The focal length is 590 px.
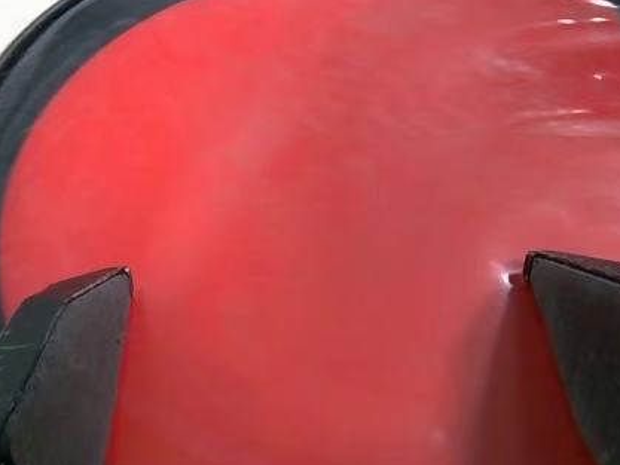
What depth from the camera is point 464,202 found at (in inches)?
4.68

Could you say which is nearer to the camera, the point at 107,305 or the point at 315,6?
the point at 107,305

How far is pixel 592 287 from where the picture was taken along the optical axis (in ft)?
0.28

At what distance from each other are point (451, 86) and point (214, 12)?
6.2 centimetres

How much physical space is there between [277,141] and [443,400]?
6.2cm

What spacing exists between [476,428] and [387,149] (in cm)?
5.9

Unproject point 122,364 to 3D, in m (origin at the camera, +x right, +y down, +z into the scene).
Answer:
(-0.032, 0.022, 0.098)

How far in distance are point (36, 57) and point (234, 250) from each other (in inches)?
2.86

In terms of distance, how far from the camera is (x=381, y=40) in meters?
0.14

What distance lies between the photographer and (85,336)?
0.258ft

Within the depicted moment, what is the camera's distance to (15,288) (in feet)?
0.34

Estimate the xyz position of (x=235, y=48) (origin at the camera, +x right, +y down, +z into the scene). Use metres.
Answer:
(-0.018, -0.045, 0.140)

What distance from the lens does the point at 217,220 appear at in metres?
0.11

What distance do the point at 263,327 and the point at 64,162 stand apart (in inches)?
2.19

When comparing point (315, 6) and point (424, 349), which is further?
point (315, 6)

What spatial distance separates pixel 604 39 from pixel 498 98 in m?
0.03

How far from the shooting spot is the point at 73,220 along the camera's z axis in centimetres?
11.2

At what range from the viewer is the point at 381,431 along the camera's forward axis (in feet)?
0.31

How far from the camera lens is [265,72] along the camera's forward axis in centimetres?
13.7

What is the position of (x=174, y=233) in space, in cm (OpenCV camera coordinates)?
(-2.6, 0.0, 11.2)

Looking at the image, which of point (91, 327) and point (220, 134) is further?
point (220, 134)
